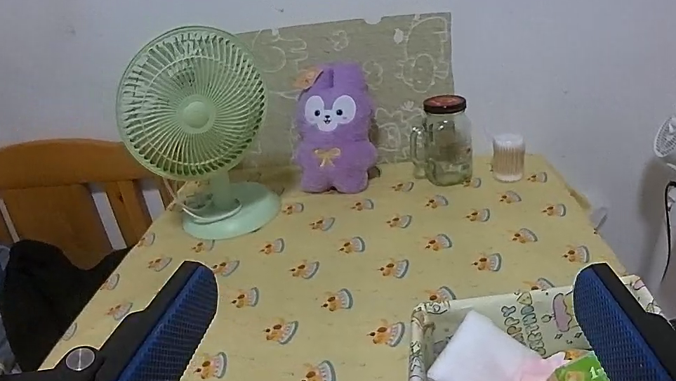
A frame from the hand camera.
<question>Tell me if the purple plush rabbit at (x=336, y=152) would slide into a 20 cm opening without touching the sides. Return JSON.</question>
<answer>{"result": true}</answer>
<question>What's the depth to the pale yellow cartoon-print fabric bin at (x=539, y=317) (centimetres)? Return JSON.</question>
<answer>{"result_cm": 31.8}</answer>
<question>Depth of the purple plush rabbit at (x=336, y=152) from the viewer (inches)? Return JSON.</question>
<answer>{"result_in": 28.2}</answer>
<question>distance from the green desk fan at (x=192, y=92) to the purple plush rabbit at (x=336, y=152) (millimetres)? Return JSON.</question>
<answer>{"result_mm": 273}</answer>
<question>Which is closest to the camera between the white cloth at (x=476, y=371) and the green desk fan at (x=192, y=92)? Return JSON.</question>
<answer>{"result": "white cloth"}</answer>
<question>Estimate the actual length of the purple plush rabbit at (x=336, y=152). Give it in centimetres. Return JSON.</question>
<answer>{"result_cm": 22.0}</answer>
